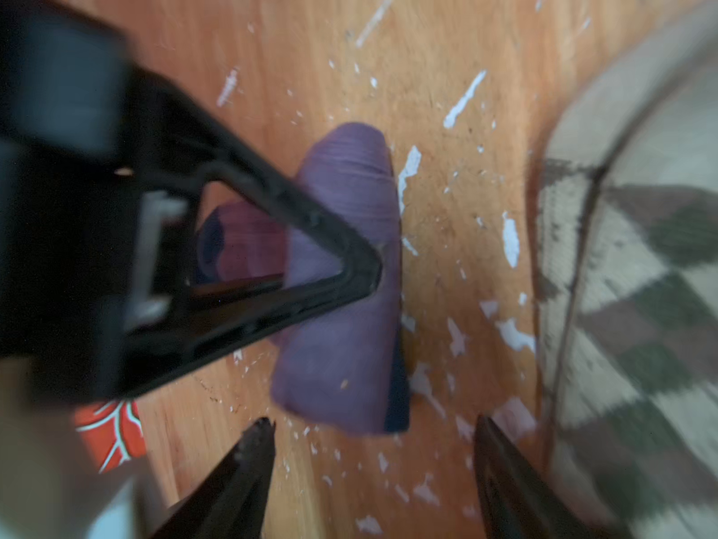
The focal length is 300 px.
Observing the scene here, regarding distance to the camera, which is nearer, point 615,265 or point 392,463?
point 615,265

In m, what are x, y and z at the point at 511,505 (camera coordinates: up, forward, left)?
(-0.050, 0.070, -0.035)

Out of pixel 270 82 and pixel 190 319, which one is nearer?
pixel 190 319

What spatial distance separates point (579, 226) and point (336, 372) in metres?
0.085

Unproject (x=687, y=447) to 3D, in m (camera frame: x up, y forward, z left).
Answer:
(-0.040, 0.072, -0.080)

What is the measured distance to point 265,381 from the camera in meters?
0.219

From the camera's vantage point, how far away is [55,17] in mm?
43

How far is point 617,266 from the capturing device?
0.239 ft

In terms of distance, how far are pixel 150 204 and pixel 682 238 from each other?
0.115m

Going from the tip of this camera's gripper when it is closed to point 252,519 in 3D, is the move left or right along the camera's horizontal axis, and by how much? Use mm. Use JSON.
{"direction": "left", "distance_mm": 31}

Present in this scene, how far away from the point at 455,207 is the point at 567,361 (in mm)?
57

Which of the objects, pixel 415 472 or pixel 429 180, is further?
pixel 415 472

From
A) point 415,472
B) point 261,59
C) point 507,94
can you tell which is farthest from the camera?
point 261,59

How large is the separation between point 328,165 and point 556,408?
0.101m

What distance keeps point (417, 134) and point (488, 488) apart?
0.109m

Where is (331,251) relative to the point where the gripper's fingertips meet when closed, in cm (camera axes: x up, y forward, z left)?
(5.4, 0.3, 1.1)

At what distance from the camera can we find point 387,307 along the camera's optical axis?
0.116 m

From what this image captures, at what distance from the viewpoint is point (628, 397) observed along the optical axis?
7.8cm

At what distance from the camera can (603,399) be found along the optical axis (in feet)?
0.264

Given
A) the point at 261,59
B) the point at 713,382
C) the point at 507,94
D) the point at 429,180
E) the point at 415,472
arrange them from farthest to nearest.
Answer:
the point at 261,59, the point at 415,472, the point at 429,180, the point at 507,94, the point at 713,382

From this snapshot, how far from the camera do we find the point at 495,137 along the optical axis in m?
0.095

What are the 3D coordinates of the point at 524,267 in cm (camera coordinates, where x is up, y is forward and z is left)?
(0.1, 9.7, -5.4)

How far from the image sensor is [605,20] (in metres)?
0.074

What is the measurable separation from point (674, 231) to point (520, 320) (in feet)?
0.150

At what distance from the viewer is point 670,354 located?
0.233 ft

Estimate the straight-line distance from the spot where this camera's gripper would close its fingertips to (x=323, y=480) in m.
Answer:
0.125

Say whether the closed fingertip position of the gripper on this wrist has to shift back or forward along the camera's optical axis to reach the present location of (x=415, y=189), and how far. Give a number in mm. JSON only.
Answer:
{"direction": "forward", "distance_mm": 21}
